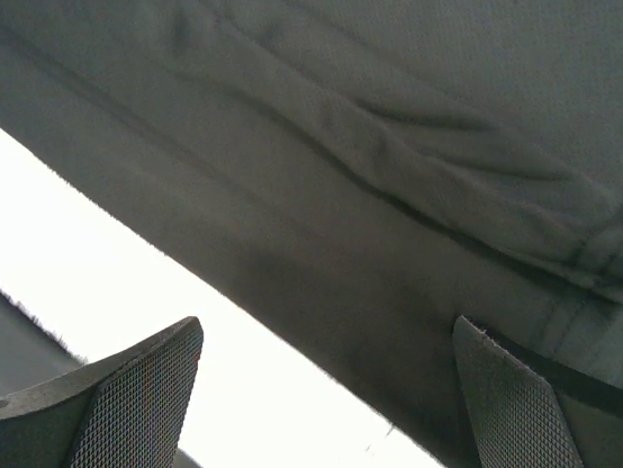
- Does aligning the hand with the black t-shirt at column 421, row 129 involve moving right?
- yes
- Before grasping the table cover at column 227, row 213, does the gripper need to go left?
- yes
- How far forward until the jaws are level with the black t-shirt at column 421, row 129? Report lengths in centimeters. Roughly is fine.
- Around 3 centimeters to go.
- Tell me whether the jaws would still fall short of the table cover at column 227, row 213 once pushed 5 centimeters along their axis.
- no
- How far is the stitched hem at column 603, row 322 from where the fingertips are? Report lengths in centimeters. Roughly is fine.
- Roughly 8 centimeters.
